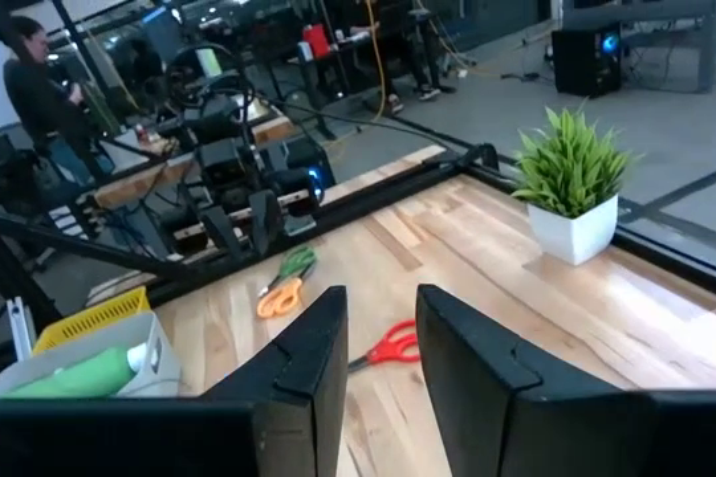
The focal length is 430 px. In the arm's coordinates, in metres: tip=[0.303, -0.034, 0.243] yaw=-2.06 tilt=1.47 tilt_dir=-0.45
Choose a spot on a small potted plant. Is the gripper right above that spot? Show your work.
Small potted plant: pixel (570, 179)
Spot straight below the gripper: below the picture
Gap right in the picture ≈ 0.179 m
Gap up in the picture ≈ 0.336 m
Picture right, in the arm's axes = (cos(yaw), sin(yaw)) = (cos(-2.06), sin(-2.06)) = (-0.470, -0.883)
Picture up, in the arm's axes = (-sin(yaw), cos(yaw)) = (0.883, -0.470)
Move = gap right × picture right + gap up × picture up = 0.179 × (-0.470, -0.883) + 0.336 × (0.883, -0.470) = (0.213, -0.316) m
Goal = tip + move = (0.303, -0.034) + (0.213, -0.316) = (0.516, -0.350) m
Length of the move = √(0.213² + (-0.316)²) = 0.381 m
Lined up (within 0.02 m)? 0.381 ≥ 0.02, so no
